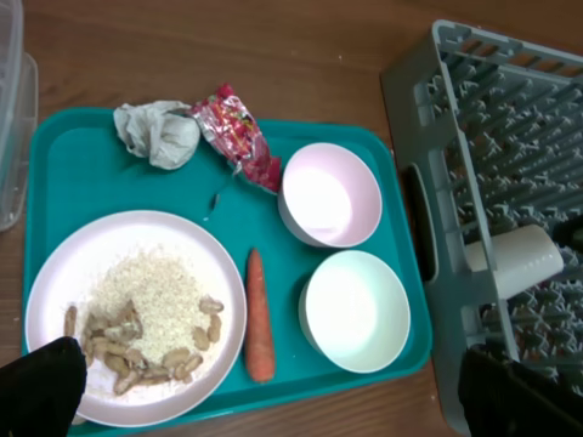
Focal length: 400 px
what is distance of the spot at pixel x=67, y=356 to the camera Roughly 86 millimeters from the viewpoint.
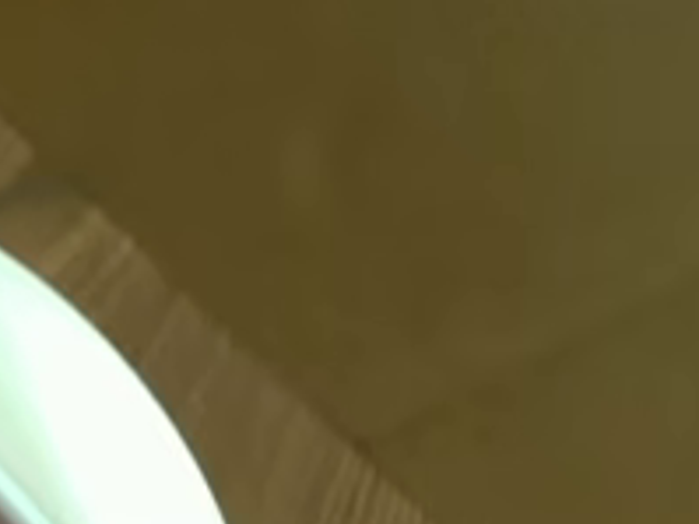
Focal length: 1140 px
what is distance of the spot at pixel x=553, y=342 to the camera Roughly 400 millimeters from the viewpoint.
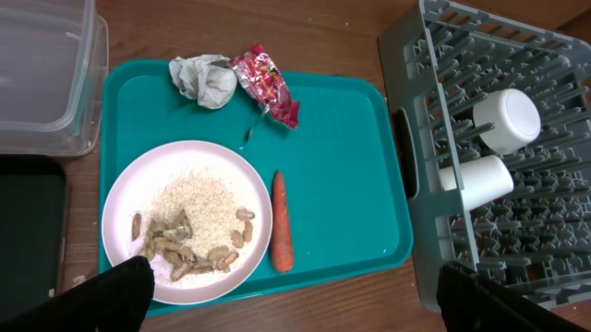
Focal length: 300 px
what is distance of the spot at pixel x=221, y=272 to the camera Roughly 354 millimeters from the viewpoint.
